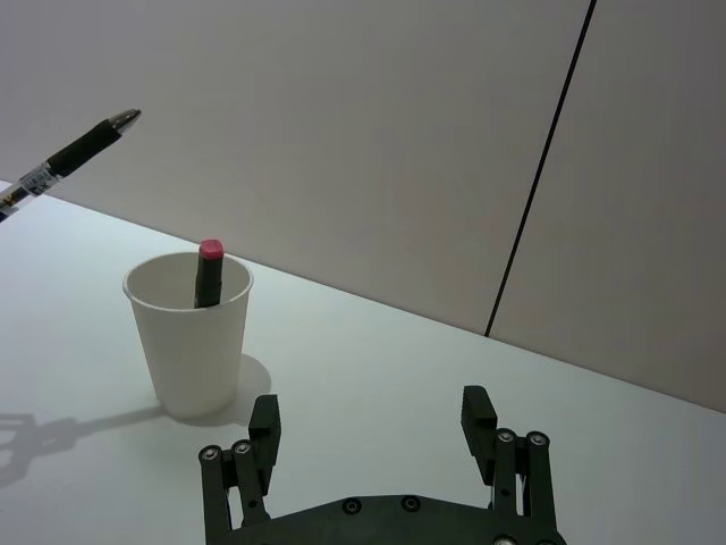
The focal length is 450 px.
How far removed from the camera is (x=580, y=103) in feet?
1.218

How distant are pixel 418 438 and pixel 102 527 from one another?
0.749 feet

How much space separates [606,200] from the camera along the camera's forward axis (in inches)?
15.53

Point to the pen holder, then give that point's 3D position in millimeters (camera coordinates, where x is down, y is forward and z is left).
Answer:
[187,334], at (41, 298, 115)

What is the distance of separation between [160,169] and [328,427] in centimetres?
41.0

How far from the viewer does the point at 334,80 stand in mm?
447

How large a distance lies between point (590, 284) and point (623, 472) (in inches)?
6.62

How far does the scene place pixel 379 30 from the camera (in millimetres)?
412

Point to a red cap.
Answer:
[211,248]

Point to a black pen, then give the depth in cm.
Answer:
[69,152], 24.0 cm

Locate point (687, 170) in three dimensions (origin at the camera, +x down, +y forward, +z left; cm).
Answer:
(-8.3, 35.9, -26.6)

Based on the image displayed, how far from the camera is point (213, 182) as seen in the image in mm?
556

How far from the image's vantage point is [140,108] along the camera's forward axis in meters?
0.549

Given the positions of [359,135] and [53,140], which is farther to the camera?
[53,140]

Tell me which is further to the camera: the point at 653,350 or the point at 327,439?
the point at 653,350

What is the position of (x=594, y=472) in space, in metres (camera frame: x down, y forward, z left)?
(0.161, 0.358, -0.189)

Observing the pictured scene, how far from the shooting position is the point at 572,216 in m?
0.412

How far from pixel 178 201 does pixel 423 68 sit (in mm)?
361

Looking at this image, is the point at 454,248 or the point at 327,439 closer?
the point at 327,439

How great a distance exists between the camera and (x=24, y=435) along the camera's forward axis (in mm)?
327
